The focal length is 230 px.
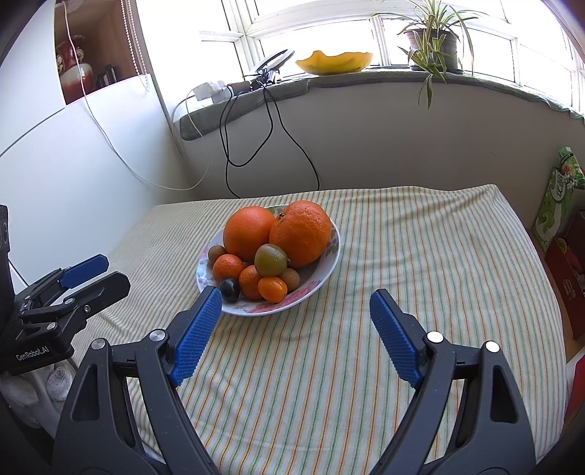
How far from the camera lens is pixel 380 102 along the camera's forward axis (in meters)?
0.405

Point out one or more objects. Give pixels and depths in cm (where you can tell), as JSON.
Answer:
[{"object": "green-yellow plum", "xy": [271, 259], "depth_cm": 21.0}, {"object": "kumquat", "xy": [272, 289], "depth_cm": 20.5}, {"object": "green bag", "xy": [559, 189]}, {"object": "dark plum", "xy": [229, 289], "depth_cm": 21.6}]

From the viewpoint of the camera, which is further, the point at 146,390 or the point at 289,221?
the point at 289,221

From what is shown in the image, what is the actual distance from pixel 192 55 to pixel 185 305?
0.866 meters

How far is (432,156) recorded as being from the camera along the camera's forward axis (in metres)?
0.442

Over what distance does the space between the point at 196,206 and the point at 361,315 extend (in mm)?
413

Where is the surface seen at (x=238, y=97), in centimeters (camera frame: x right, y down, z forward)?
(-14.1, -33.7, 49.0)

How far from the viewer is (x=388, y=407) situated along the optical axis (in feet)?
0.407

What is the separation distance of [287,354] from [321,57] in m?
0.518

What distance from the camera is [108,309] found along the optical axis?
10.82 inches

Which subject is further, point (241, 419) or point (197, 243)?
point (197, 243)

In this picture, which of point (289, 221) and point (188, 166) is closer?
point (289, 221)

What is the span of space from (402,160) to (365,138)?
10.5cm

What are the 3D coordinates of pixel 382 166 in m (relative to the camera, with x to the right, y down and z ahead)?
(0.216, -0.155, 0.505)

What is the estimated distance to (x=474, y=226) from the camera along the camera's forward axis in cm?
23.4

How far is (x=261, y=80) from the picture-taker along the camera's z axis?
57.8cm

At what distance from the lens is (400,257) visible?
240 millimetres

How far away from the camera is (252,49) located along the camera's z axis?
0.949 m
